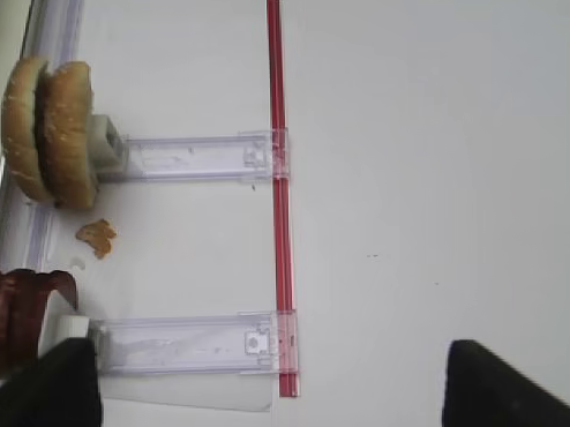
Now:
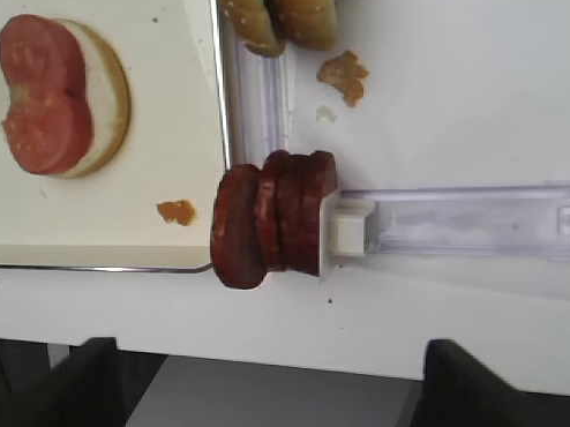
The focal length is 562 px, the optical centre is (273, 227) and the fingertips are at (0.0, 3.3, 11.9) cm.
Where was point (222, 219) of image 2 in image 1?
out of view
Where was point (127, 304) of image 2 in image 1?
out of view
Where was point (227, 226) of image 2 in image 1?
out of view
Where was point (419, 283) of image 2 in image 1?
[137, 404]
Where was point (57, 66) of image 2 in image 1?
out of view
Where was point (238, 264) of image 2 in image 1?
out of view
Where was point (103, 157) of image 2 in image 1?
out of view
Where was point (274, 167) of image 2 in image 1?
[17, 275]
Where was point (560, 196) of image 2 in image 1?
[246, 324]
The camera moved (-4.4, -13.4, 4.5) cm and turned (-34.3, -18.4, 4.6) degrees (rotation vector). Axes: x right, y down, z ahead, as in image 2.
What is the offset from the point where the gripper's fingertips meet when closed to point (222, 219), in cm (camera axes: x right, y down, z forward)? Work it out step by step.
In image 1: out of view, so can't triangulate
Estimated depth ≈ 24.6 cm
Right of the camera = (x - centre x) * depth / focal length = (222 - 273) * 24.6 / 562 = -2.2 cm
Down from the camera = (y - centre y) * depth / focal length = (219 - 227) * 24.6 / 562 = -0.4 cm
Offset = (right, down, depth) - fingertips = (-2.2, -0.4, 24.6) - (0.0, 3.3, 11.9) = (-2.2, -3.7, 12.7) cm
Would the fingertips close on that exact spot? no
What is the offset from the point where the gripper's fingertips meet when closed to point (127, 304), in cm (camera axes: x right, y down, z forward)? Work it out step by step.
In image 1: out of view, so can't triangulate
Estimated depth ≈ 36.6 cm
Right of the camera = (x - centre x) * depth / focal length = (127 - 273) * 36.6 / 562 = -9.5 cm
Down from the camera = (y - centre y) * depth / focal length = (304 - 227) * 36.6 / 562 = 5.0 cm
Offset = (right, down, depth) - fingertips = (-9.5, 5.0, 36.6) - (0.0, 3.3, 11.9) = (-9.5, 1.7, 24.7) cm
Would the fingertips close on that exact spot? no
